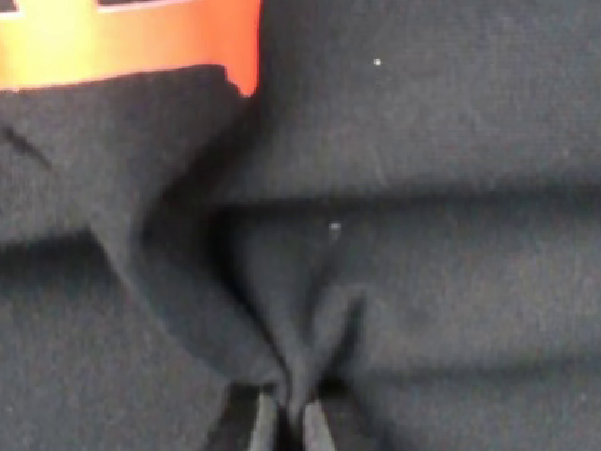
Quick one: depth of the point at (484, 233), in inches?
4.2 in
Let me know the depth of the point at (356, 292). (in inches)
4.2 in
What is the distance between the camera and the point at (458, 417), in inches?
4.4 in
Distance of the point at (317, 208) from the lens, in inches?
4.1 in
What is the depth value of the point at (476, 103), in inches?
3.9 in
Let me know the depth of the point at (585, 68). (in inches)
4.0 in
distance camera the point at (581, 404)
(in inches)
4.4 in
